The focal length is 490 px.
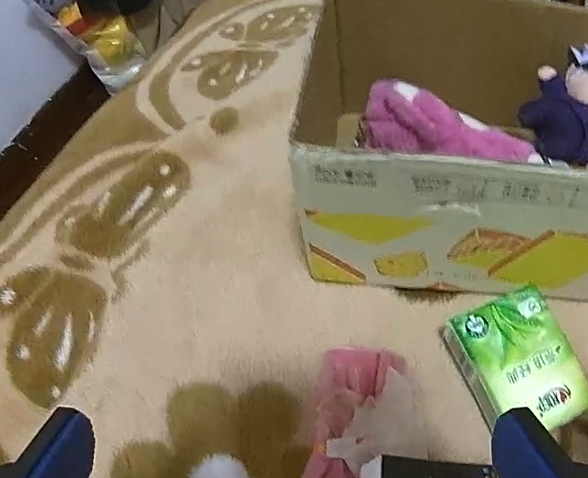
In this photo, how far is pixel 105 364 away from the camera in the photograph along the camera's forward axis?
267 mm

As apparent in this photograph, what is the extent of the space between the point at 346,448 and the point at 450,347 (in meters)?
0.080

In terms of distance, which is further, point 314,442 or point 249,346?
point 249,346

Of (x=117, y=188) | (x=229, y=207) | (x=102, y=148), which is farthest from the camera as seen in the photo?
(x=102, y=148)

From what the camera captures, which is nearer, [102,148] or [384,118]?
[384,118]

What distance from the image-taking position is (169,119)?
41.6 cm

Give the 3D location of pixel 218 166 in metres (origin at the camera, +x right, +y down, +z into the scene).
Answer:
(-0.054, -0.053, 0.348)

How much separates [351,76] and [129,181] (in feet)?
0.598

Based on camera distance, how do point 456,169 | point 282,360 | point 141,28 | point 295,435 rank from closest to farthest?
point 456,169 < point 295,435 < point 282,360 < point 141,28

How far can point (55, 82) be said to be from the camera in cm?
116.5

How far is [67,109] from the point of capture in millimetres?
1212

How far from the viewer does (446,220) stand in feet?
0.691

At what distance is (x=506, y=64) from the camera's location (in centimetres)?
28.5

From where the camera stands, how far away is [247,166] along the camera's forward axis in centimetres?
34.2

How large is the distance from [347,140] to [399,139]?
6.0cm

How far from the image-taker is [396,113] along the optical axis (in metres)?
0.271

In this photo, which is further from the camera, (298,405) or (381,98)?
(381,98)

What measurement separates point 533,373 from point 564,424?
0.141 ft

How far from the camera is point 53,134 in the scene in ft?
3.890

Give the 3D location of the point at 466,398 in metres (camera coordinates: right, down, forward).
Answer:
(0.089, 0.081, 0.231)

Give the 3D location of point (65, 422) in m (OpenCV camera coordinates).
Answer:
(-0.050, 0.039, 0.093)

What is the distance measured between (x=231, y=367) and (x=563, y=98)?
0.243 metres

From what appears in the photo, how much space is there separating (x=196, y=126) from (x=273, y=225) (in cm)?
12.4
